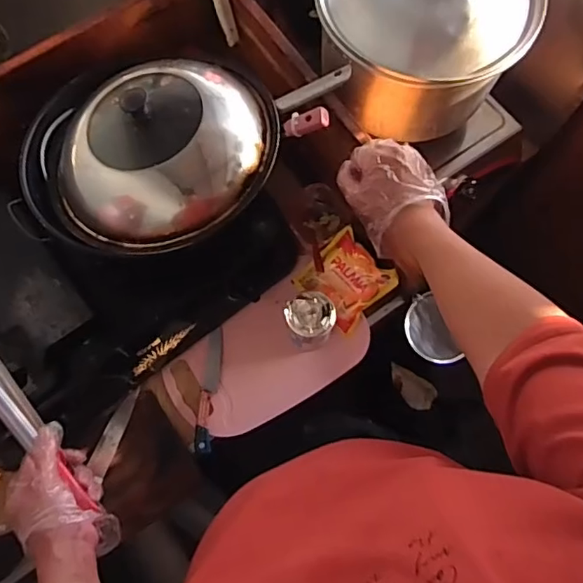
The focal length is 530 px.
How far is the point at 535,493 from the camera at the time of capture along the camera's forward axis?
32.7cm

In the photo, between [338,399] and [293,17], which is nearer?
[293,17]

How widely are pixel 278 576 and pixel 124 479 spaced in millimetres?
519

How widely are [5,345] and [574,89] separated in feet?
3.324

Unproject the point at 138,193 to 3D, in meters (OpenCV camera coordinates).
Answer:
(-0.211, -0.136, 0.726)

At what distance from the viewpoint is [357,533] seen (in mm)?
356

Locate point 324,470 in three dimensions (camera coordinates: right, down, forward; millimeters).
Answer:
(28, 157, 461)

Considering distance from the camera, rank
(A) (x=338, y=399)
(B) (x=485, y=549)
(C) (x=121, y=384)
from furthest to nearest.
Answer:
(A) (x=338, y=399), (C) (x=121, y=384), (B) (x=485, y=549)

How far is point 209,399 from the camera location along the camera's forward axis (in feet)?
2.806

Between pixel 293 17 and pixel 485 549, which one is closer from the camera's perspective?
pixel 485 549

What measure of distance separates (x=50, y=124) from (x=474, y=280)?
0.621 metres

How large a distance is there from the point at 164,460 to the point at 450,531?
60.2cm

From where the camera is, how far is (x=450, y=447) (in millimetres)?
1099

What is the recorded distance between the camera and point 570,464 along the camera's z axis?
0.329 metres

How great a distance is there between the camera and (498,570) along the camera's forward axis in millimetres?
273

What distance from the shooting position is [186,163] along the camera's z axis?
28.65 inches

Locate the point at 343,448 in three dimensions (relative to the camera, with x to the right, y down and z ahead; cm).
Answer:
(4.8, 14.4, 48.2)

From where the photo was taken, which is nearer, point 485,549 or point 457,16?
point 485,549

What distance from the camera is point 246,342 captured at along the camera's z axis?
878 millimetres

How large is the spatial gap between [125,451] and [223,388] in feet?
0.584

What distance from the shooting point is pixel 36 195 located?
717mm

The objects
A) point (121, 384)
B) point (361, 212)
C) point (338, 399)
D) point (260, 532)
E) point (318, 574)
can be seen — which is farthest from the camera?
point (338, 399)

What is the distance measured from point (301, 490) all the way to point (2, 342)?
0.543 m
